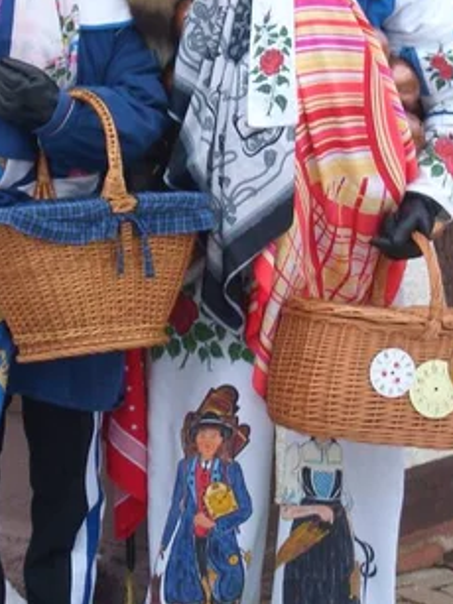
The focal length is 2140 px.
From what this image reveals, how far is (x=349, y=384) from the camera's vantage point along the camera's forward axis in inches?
154

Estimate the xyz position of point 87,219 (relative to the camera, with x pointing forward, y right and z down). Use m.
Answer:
(3.84, -0.25, -0.15)

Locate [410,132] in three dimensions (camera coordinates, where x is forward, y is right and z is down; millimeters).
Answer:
(4097, 352, -324)

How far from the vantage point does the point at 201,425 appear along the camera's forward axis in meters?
4.26

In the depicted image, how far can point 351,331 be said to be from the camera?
155 inches

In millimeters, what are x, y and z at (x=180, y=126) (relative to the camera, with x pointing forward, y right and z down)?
(4171, -90, -342)

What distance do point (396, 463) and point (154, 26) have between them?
38.7 inches

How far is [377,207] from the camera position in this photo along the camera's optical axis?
4039mm

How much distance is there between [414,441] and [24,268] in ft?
2.55

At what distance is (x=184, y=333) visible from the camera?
4258 millimetres

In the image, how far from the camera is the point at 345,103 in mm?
3997

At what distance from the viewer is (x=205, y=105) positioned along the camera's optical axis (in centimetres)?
408

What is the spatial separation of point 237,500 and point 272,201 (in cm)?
63

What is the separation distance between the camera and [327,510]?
4.23 meters

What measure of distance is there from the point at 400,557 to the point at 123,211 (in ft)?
6.00

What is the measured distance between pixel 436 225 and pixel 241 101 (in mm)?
437

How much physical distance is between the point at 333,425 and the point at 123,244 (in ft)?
1.67

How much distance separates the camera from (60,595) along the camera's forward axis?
4.34 m
